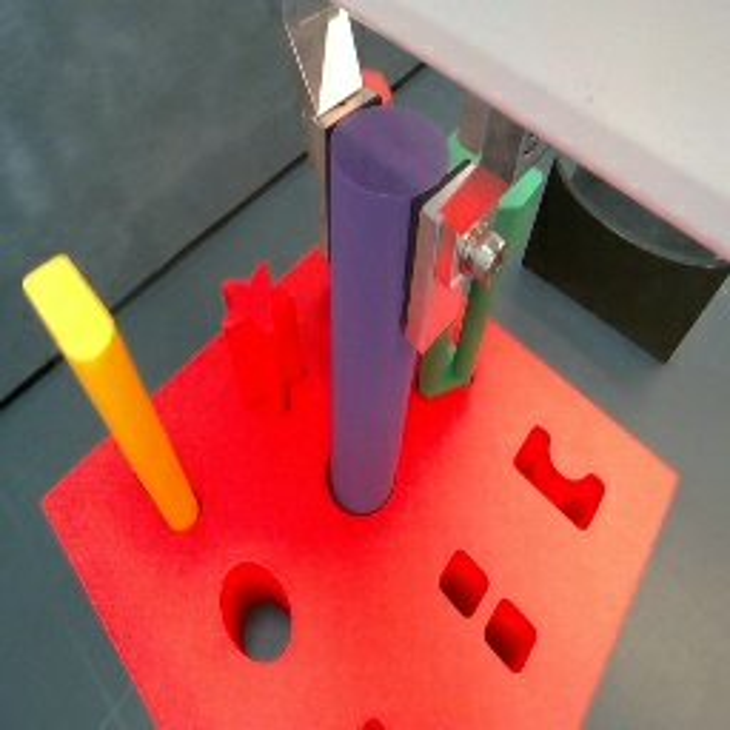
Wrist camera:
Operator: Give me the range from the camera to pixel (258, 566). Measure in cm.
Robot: about 20.7 cm
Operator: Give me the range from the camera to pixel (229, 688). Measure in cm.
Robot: about 18.2 cm
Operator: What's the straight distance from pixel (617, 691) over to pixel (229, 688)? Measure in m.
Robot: about 0.195 m
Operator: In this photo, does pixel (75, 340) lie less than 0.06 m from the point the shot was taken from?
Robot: no
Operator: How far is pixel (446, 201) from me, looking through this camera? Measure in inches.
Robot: about 4.4 in
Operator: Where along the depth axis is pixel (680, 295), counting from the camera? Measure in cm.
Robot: about 29.6 cm
